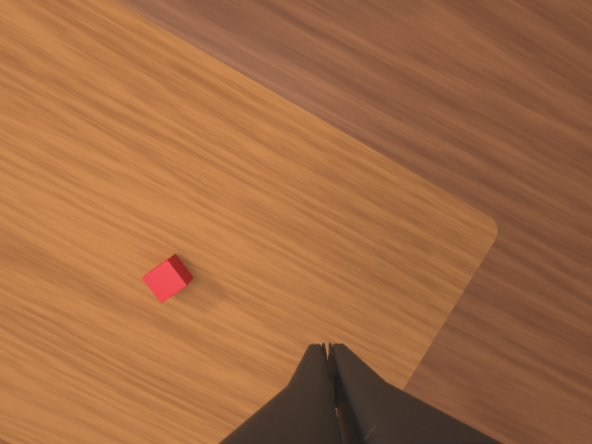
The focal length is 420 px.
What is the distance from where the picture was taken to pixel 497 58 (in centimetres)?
31.7

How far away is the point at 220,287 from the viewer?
33.0 cm

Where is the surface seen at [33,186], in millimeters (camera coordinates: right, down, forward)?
(-198, -27, 315)

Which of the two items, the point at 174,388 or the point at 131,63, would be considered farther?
the point at 174,388

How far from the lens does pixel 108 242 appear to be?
323 mm

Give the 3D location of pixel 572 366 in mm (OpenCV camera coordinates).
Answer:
(231, 121, 350)

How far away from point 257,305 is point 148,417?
0.13 metres

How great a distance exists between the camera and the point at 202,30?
0.31 metres

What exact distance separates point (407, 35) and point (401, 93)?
42mm

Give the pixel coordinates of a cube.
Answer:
[168, 278]

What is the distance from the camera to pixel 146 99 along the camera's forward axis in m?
0.31

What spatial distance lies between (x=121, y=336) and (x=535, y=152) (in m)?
0.35

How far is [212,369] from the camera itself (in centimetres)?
33.8

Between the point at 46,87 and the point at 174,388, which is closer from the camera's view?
the point at 46,87

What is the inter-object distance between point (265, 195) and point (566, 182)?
0.24 m

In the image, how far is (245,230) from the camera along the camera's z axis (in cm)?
32.5

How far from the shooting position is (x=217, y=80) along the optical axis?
12.23 inches
